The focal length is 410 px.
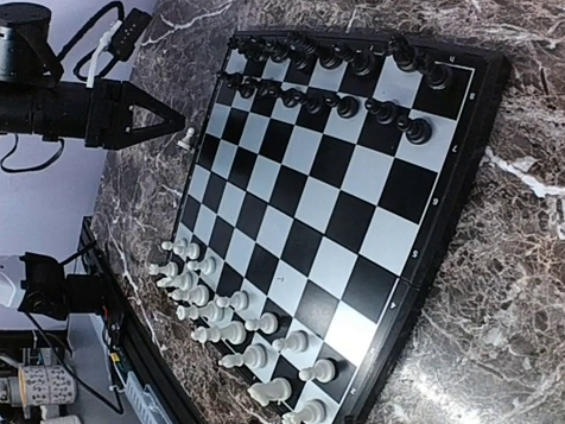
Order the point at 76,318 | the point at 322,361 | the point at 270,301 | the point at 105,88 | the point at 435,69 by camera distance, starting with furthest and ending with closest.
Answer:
1. the point at 76,318
2. the point at 105,88
3. the point at 270,301
4. the point at 322,361
5. the point at 435,69

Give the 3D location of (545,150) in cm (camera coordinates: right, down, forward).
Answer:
(14.0, -3.5, 18.5)

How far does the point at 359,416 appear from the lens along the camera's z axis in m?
0.24

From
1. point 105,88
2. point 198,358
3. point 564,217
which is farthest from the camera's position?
point 198,358

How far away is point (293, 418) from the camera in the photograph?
0.780ft

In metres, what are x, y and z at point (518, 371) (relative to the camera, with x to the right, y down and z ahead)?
(0.126, 0.084, 0.181)

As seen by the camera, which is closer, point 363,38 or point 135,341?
point 363,38

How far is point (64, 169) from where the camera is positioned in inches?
27.39

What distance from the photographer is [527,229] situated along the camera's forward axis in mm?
189

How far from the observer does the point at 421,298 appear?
0.22m

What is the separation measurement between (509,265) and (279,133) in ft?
0.65

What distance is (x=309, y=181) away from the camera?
287mm

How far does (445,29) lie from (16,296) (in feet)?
1.93

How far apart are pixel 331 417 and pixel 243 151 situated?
0.739 feet

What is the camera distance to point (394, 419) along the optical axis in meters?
0.23

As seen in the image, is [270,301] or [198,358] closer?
[270,301]

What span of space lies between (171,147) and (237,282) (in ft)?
0.76

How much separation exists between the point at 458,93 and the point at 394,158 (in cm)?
5.5

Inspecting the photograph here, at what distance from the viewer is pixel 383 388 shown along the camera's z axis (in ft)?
0.79

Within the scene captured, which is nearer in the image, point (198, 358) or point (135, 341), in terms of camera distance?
point (198, 358)

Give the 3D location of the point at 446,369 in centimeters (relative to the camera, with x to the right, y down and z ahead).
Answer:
(9.6, 9.1, 21.1)

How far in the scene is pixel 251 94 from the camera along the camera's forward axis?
0.35 m

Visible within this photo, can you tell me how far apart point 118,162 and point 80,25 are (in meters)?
0.26
